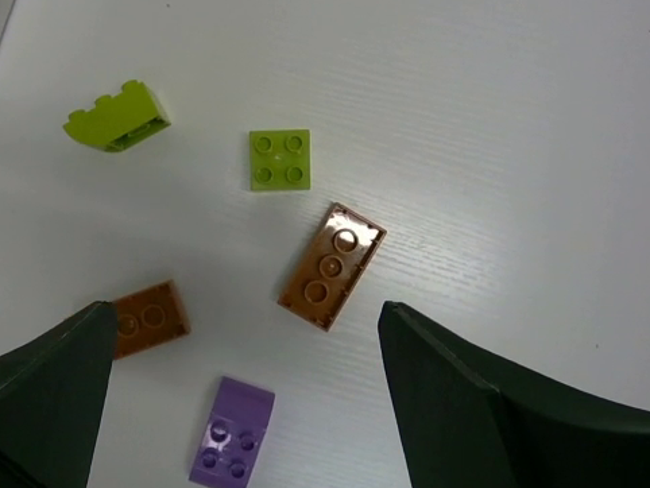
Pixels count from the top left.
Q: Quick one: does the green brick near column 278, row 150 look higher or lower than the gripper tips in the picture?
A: higher
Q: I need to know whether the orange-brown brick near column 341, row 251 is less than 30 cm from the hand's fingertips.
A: yes
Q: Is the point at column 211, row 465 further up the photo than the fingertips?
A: no
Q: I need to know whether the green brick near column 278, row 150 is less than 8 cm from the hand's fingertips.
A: no
